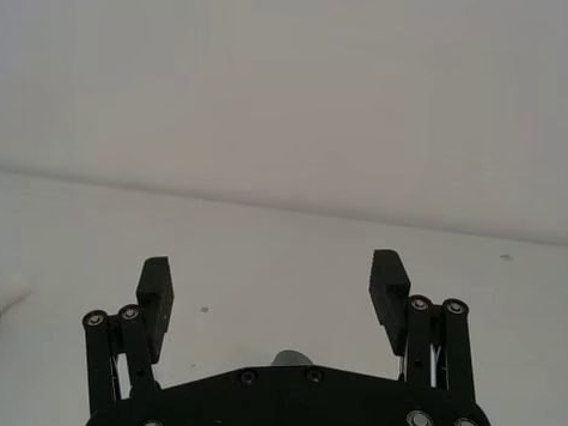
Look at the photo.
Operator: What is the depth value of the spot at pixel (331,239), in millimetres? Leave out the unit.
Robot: 407
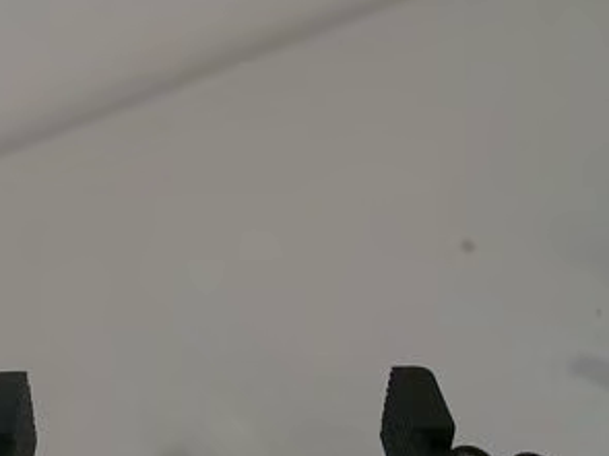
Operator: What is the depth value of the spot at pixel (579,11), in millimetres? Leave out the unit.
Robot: 504
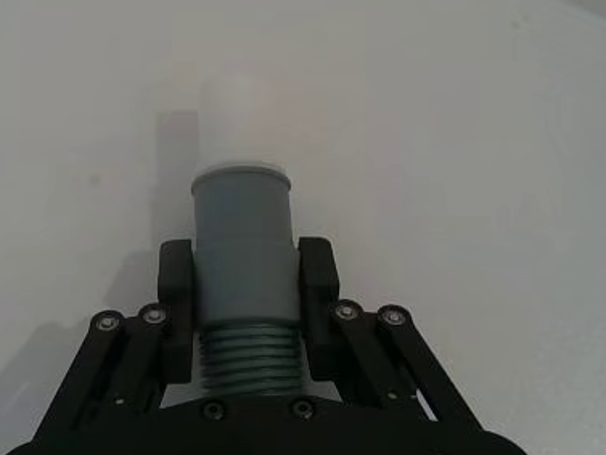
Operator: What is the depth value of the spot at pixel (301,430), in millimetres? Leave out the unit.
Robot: 107
